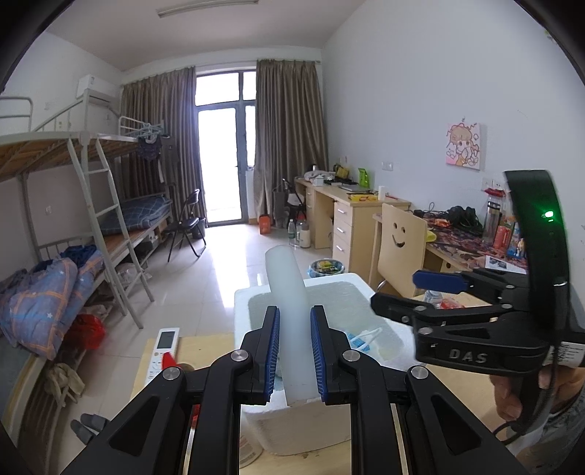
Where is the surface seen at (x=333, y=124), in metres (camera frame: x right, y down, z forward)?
(0.592, -1.911, 2.870)

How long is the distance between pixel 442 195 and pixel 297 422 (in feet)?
5.39

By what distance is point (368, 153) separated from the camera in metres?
2.17

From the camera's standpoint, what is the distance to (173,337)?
1.242 ft

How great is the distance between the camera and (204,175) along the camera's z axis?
3.26 meters

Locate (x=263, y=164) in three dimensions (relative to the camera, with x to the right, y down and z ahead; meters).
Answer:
(-0.461, -1.357, 3.197)

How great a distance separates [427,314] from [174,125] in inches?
145.70

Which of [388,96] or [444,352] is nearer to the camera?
[444,352]

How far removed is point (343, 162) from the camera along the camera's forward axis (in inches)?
110.95

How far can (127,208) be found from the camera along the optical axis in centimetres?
249.1

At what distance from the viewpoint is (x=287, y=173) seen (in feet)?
10.90

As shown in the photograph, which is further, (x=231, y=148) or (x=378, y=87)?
(x=231, y=148)

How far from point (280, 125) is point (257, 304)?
339.3 cm

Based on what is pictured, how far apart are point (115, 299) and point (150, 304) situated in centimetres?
33.5

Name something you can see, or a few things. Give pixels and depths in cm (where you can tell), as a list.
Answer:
- white foam tube [288,292]: 13.4 cm
- remote control [162,350]
- white foam box [329,279]: 30.6 cm

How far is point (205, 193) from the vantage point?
11.059ft

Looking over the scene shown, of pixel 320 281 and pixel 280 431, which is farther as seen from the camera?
pixel 320 281

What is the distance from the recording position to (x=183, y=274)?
2.12 m
